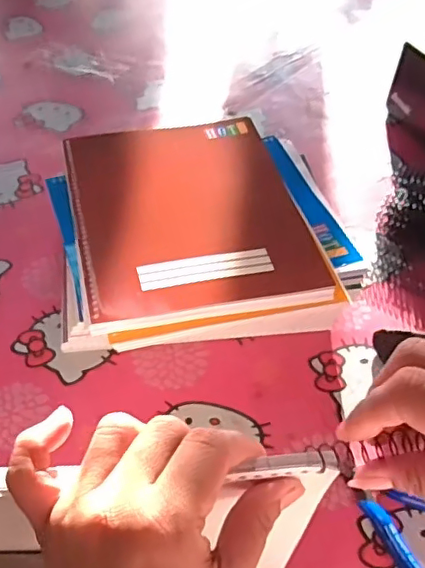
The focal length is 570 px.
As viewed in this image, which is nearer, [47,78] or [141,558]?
[141,558]

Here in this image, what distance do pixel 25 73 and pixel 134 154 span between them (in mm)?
365

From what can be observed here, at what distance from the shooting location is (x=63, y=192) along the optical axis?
0.55m

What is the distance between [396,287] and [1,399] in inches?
15.23

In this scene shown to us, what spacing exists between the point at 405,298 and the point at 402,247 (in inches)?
2.56

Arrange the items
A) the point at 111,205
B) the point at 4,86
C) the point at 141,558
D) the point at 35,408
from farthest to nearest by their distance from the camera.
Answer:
the point at 4,86 → the point at 111,205 → the point at 35,408 → the point at 141,558

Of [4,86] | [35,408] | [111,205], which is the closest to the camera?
[35,408]

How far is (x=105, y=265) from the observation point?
46.9 cm

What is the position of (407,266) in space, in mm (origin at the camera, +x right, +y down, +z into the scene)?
(194, -16, 584)

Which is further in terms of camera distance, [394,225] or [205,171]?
[394,225]

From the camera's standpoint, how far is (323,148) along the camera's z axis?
72.3cm

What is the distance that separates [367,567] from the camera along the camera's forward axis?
0.39m

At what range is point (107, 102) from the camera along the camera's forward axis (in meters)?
0.80

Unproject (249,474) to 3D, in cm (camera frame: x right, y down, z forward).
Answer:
(1.5, 7.6, 22.1)

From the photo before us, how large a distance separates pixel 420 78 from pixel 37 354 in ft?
1.82

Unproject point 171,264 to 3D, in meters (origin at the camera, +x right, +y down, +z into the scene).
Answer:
(-0.035, -0.015, 0.478)

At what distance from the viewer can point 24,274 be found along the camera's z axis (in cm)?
56.8

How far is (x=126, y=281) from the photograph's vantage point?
0.46 m

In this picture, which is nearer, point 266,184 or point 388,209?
point 266,184

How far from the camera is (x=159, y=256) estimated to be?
1.590ft

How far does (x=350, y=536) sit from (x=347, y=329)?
0.645ft

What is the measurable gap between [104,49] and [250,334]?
57.9 centimetres

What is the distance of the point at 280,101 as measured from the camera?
0.82 m
